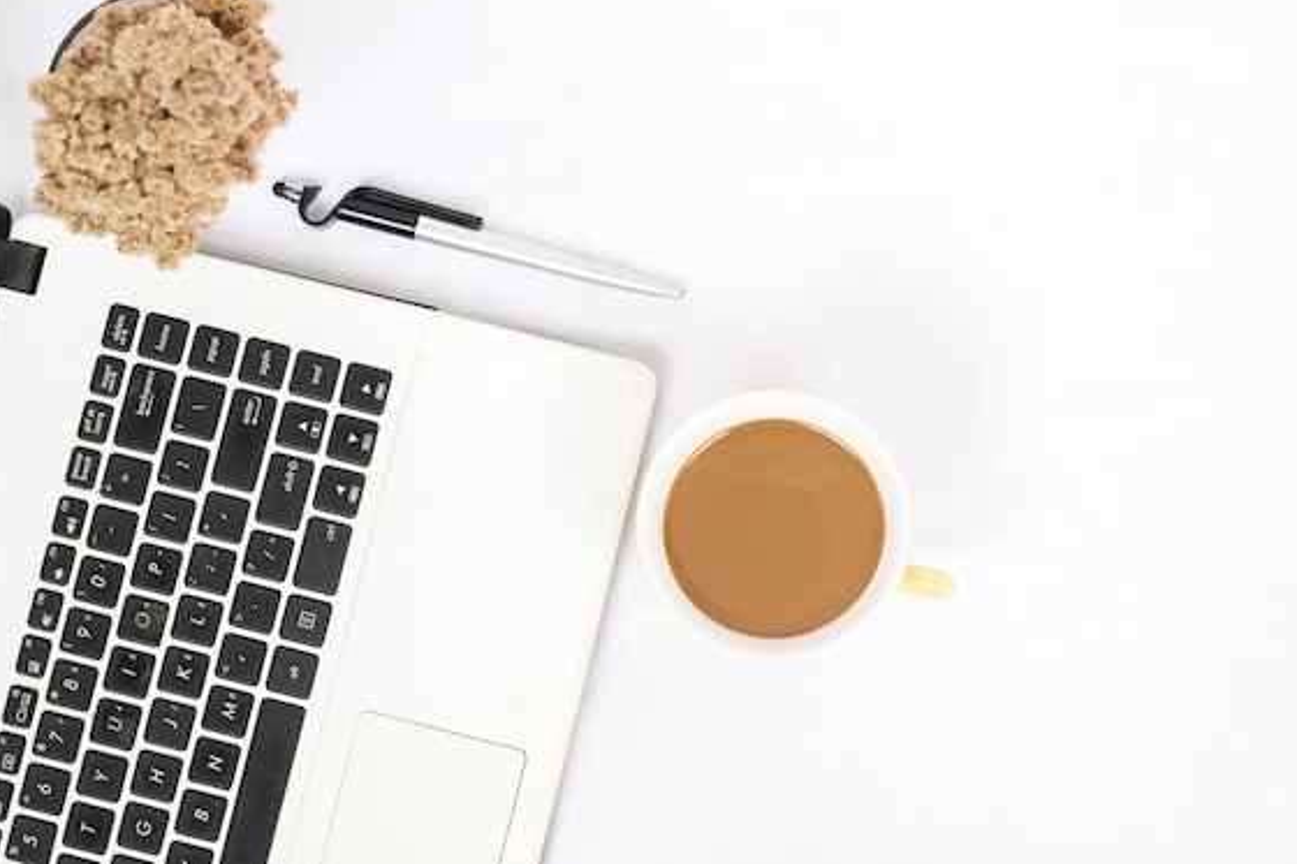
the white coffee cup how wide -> Approximately 0.092 metres
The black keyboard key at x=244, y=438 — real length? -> Approximately 0.035 metres
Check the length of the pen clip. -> Approximately 0.075 metres
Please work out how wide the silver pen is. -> Approximately 0.012 metres
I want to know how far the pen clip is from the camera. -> Approximately 0.759 metres
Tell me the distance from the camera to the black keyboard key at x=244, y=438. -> Approximately 0.735 metres
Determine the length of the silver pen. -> Approximately 0.153 metres
